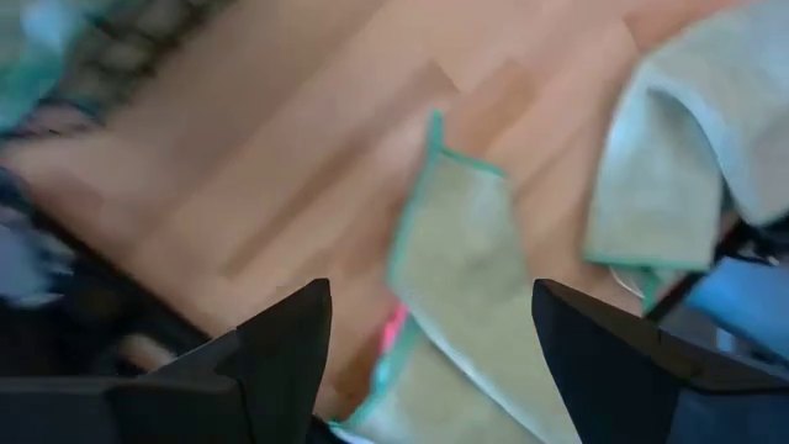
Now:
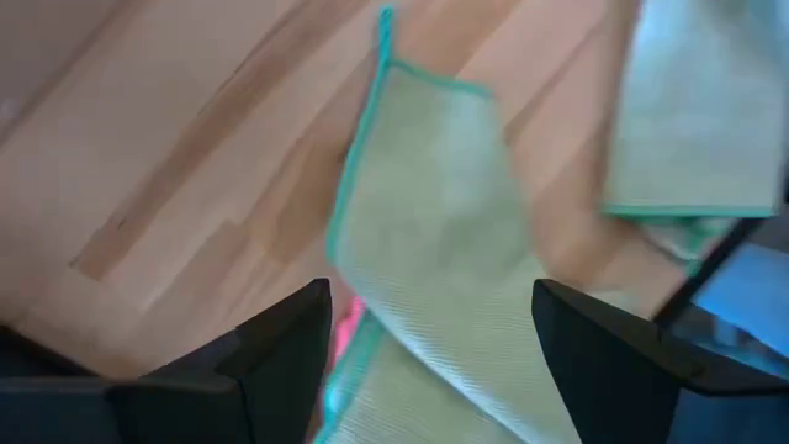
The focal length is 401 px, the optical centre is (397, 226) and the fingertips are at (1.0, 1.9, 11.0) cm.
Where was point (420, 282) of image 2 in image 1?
[447, 298]
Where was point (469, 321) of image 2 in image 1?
[481, 329]
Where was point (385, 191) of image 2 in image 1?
[428, 235]
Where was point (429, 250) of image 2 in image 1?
[455, 277]
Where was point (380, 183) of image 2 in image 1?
[426, 227]
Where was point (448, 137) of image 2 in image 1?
[473, 200]
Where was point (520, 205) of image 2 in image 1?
[522, 251]
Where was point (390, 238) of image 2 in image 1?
[429, 268]
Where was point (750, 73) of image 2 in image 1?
[688, 169]
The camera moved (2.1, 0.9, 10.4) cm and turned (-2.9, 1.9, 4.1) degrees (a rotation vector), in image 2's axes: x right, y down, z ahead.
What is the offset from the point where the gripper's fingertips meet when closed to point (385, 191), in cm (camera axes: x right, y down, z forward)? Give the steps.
Match in image 1: (428, 235)
Lens distortion: small
Without the rotation = (428, 235) rotated by (2.9, -1.9, -4.1) degrees = (415, 213)
Parallax in x = 415 − 385 = 30 px
Pixels from centre = 415 − 397 = 18 px
Depth = (focal length × move right − pixels from centre × move ahead) ÷ parallax = (401 × 2.1 − 18 × 10.4) ÷ 30 = (842.1 − 187.2) ÷ 30 = 654.9 ÷ 30 = 21.8 cm
Right of the camera = (x − centre x) × depth ÷ focal length = (385 − 397) × 21.8 ÷ 401 = -0.7 cm
Down from the camera = (y − centre y) × depth ÷ focal length = (191 − 226) × 21.8 ÷ 401 = -1.9 cm
From the fingertips = (right, down, depth) − fingertips = (-0.7, -1.9, 21.8) − (1.0, 1.9, 11.0) = (-1.7, -3.8, 10.8) cm
If I closed now, would that point be between the fingertips? no
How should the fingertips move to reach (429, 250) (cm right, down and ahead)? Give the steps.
Match in image 1: (455, 277)
Lens distortion: small
Without the rotation = (455, 277) rotated by (2.9, -1.9, -4.1) degrees = (444, 253)
Parallax in x = 444 − 429 = 15 px
Pixels from centre = 444 − 397 = 47 px
Depth = (focal length × move right − pixels from centre × move ahead) ÷ parallax = (401 × 2.1 − 47 × 10.4) ÷ 15 = (842.1 − 488.8) ÷ 15 = 353.3 ÷ 15 = 23.6 cm
Right of the camera = (x − centre x) × depth ÷ focal length = (429 − 397) × 23.6 ÷ 401 = 1.9 cm
Down from the camera = (y − centre y) × depth ÷ focal length = (250 − 226) × 23.6 ÷ 401 = 1.4 cm
From the fingertips = (right, down, depth) − fingertips = (1.9, 1.4, 23.6) − (1.0, 1.9, 11.0) = (0.9, -0.5, 12.6) cm
If I closed now, would that point be between the fingertips? no
